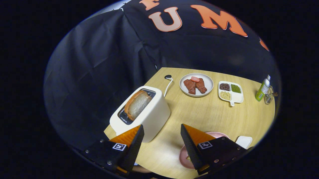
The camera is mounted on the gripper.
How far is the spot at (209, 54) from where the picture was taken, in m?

0.509

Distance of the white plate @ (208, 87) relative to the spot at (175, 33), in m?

0.582

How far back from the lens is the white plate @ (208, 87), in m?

0.415

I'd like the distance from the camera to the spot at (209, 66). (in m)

0.593

